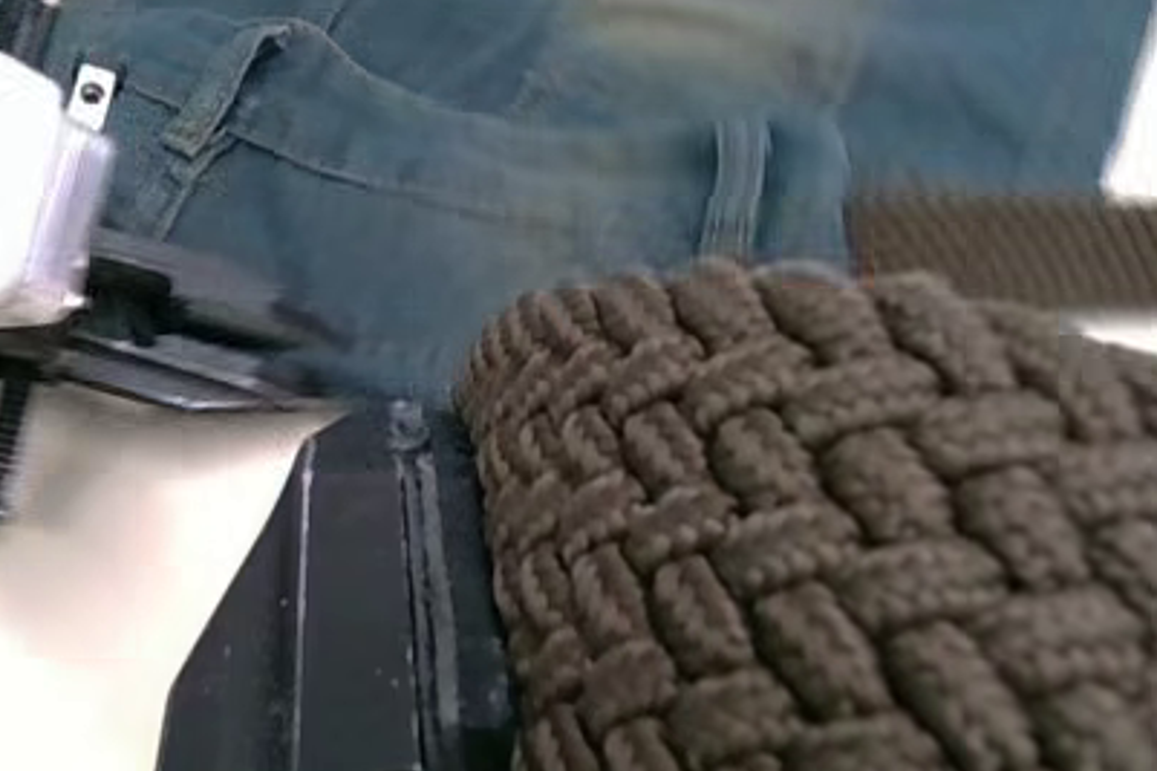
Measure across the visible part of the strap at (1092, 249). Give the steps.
True span ≈ 2.8 cm
Endpoints: (1089, 309), (1096, 202)
Span in the image = √((1096 - 1089)² + (309 - 202)²) = 107 px
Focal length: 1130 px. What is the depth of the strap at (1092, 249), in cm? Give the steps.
Distance from the camera = focal length · true span / span in the image = 1130 · 2.8 / 107 = 29.6 cm
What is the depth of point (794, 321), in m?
0.07
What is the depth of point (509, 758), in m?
0.06
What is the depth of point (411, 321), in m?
0.31
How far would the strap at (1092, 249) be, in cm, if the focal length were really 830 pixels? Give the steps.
Distance from the camera = focal length · true span / span in the image = 830 · 2.8 / 107 = 21.7 cm
